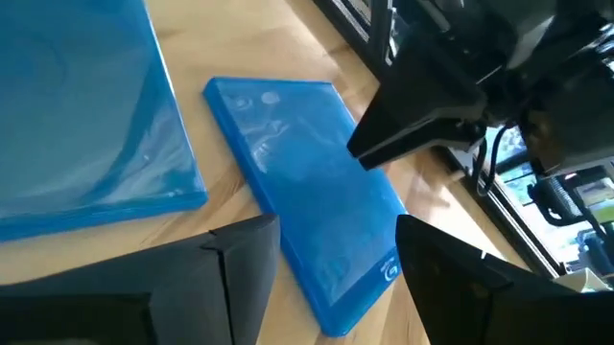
### Could you check which is nearer to the camera, point x=414, y=40 or point x=463, y=320?
1. point x=414, y=40
2. point x=463, y=320
2

### How far does the camera sit from point x=37, y=149?
1. 0.070 metres
2. 0.119 metres
2

### i need the depth for point x=303, y=324
1. 0.323 metres
2. 1.230 metres
3. 0.630 metres
4. 0.166 metres
4

### So how far is point x=79, y=24 from point x=303, y=324?
1. 0.191 metres
2. 0.102 metres
1

### What distance separates point x=73, y=14 from the camera?
1. 0.047 metres
2. 0.070 metres
3. 0.104 metres
4. 0.154 metres
4

### what is distance of point x=567, y=78 to the camera
1. 0.358 metres
2. 0.163 metres
3. 0.075 metres
2

### Depth estimate for point x=79, y=24, please.
1. 0.080 metres
2. 0.153 metres
2

